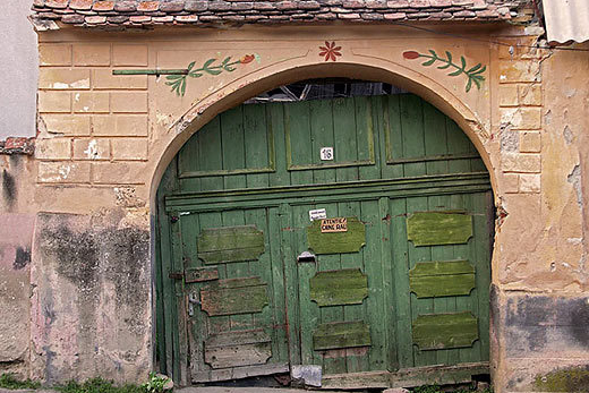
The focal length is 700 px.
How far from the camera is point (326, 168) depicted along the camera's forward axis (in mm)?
6645

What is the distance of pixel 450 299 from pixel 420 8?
268cm

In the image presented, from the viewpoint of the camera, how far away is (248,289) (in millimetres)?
6614

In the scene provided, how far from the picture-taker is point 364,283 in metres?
6.61

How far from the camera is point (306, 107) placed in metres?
6.69

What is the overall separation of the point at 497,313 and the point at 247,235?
2.36 meters

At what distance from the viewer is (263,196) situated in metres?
6.63

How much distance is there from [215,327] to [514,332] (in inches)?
106

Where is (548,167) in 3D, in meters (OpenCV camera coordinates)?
(2.19, -0.25, 6.05)

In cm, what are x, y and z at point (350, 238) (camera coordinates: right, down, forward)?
(53, 40, 662)

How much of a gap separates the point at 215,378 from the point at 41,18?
3.56 metres

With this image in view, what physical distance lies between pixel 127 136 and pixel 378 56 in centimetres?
230

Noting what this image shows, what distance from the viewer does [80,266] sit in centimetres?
604

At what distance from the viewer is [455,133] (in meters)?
6.65

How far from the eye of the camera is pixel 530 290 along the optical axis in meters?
6.02

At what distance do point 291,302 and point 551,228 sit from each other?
2.43 m

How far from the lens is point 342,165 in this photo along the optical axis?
6.63 m

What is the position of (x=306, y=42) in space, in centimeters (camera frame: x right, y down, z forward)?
(10, -134, 614)
